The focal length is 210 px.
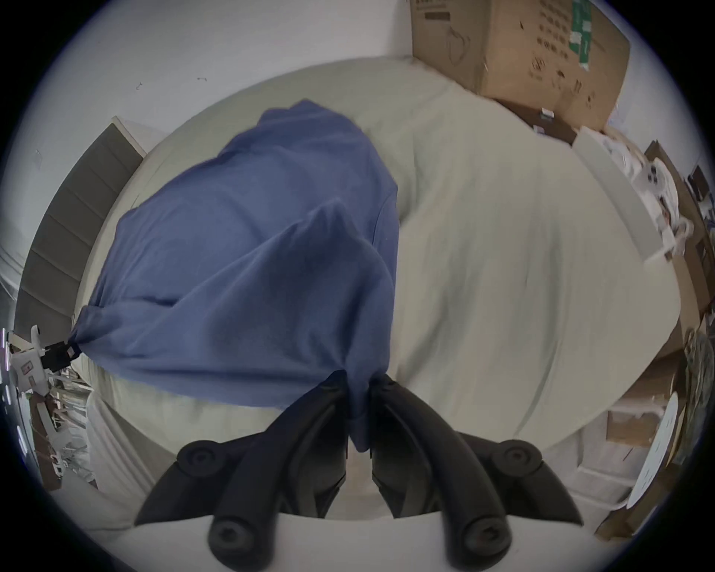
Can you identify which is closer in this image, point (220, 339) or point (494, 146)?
point (220, 339)

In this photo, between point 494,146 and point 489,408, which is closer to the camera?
point 489,408

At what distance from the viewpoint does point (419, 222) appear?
0.570ft

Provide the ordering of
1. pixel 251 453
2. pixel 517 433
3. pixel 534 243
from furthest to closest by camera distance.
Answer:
1. pixel 534 243
2. pixel 517 433
3. pixel 251 453

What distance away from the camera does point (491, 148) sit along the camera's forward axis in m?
0.21

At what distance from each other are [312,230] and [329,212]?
0.074 ft

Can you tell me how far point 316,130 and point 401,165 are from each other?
5.85 inches

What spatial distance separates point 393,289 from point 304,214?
110 mm

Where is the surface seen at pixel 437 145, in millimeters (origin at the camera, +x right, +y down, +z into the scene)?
(100, -176, 214)

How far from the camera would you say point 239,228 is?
0.20 m

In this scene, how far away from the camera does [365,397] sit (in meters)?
0.09

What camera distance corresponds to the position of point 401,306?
150 millimetres

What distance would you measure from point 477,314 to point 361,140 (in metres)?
0.24

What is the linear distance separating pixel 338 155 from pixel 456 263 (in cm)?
18.1

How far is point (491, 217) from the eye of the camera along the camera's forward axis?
0.551 ft

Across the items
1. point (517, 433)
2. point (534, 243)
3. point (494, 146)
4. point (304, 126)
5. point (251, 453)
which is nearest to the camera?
point (251, 453)

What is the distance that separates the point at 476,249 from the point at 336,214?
0.12m

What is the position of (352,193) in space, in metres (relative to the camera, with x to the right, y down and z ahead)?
(-0.005, -0.090, 0.194)

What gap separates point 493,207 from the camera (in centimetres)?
17.2

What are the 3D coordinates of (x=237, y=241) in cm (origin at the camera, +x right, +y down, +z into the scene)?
(-12.3, -4.6, 19.1)

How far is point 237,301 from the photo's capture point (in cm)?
15.3

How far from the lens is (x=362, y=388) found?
8.9cm

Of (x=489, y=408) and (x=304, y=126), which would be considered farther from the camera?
(x=304, y=126)
